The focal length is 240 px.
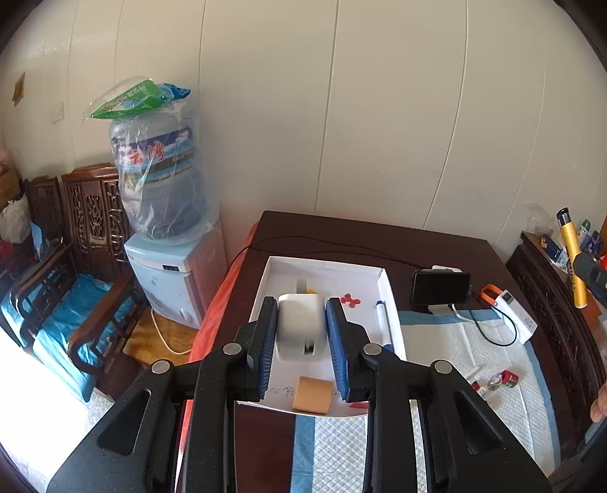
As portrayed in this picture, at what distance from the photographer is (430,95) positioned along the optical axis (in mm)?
500

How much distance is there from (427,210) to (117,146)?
921mm

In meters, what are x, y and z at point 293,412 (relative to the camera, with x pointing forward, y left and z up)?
(0.244, 0.012, -0.208)

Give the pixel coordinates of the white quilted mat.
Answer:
(524, 417)

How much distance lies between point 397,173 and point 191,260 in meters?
0.649

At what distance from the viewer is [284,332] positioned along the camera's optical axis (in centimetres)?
10.0

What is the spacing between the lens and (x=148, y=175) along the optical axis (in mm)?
455

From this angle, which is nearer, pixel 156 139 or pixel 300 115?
pixel 156 139

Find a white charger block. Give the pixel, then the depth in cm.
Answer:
(300, 325), 10.0 cm

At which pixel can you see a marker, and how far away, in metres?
(384,325), 0.399 metres

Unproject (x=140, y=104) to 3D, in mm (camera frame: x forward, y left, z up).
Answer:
(345, 343, 301)

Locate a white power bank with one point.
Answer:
(514, 317)

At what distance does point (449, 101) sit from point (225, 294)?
785 mm

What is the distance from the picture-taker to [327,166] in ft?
2.199

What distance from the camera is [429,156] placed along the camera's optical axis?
60.9 centimetres

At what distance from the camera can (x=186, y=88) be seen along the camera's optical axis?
21.14 inches

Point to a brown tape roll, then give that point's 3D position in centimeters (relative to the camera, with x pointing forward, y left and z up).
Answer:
(311, 395), at (25.9, -1.1, -18.8)

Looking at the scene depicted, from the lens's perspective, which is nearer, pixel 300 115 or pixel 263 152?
pixel 300 115

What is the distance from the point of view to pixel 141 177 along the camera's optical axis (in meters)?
0.451

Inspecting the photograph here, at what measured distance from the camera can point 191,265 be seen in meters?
0.604

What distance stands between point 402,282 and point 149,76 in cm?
96.8

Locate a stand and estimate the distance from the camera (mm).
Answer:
(439,310), 432 mm

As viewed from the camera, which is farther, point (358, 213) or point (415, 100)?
point (358, 213)
